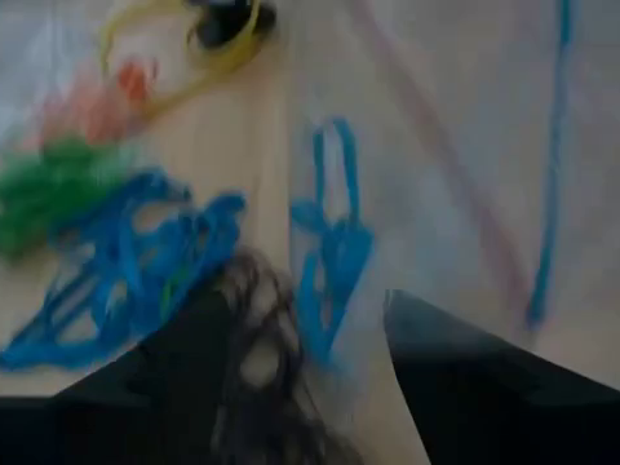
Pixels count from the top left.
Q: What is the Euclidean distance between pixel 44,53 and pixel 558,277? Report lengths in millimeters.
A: 439mm
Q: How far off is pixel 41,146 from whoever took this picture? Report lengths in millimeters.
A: 237mm
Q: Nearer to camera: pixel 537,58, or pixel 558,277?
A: Pixel 558,277
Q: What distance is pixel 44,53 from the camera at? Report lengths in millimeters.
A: 367mm
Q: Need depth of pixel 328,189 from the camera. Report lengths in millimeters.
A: 245mm
